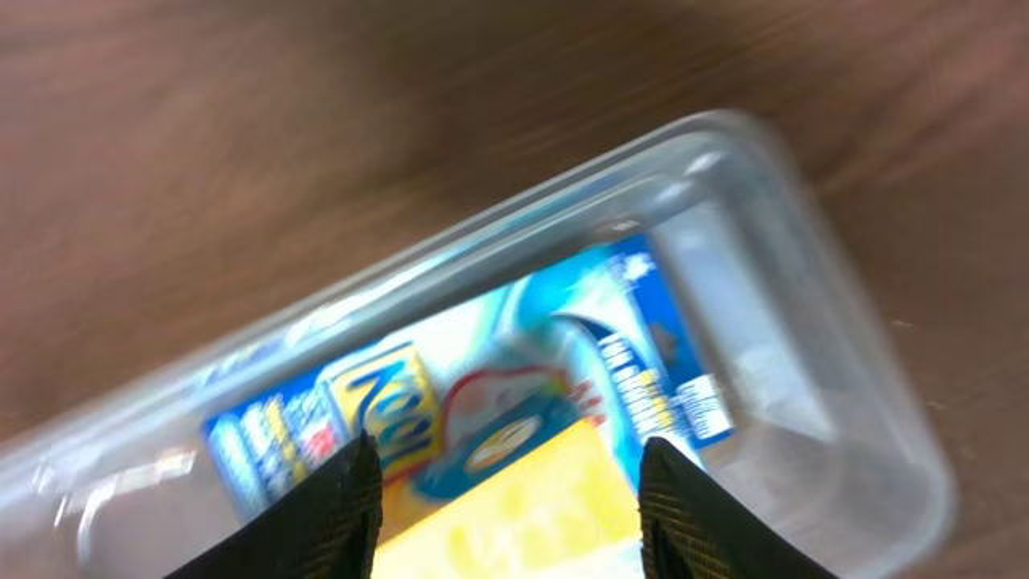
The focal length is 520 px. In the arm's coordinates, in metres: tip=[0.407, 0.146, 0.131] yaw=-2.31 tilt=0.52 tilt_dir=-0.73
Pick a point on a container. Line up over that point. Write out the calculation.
Container: pixel (116, 504)
Going straight down, the gripper lands at: (512, 401)
Offset right in the image ~ -0.178 m
Offset up in the image ~ -0.050 m
Image right, in the arm's axes = (cos(yaw), sin(yaw)) = (cos(-2.31), sin(-2.31)) = (-0.674, -0.739)
Image up, in the arm's axes = (-sin(yaw), cos(yaw)) = (0.739, -0.674)
Move = offset right * image right + offset up * image up = -0.178 * (-0.674, -0.739) + (-0.050) * (0.739, -0.674) = (0.083, 0.165) m
Goal = tip + move = (0.407, 0.146) + (0.083, 0.165) = (0.490, 0.311) m
Length of the move = sqrt(0.083**2 + 0.165**2) = 0.185 m
Lined up to begin with (within 0.02 m)? 0.185 >= 0.02, so no
